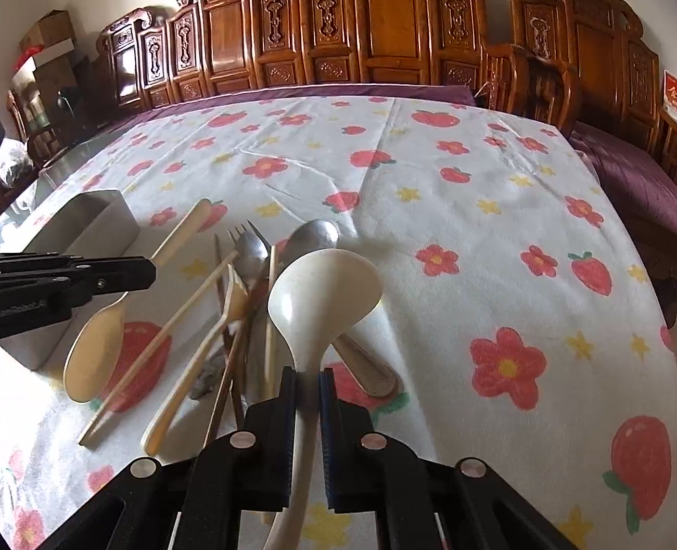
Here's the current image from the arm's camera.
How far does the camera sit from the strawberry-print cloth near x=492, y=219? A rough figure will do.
27 cm
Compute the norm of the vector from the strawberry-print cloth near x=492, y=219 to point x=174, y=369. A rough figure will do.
29 cm
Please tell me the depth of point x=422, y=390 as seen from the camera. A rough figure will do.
17 cm
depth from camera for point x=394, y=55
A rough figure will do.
98 cm
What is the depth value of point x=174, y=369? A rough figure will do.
19 cm
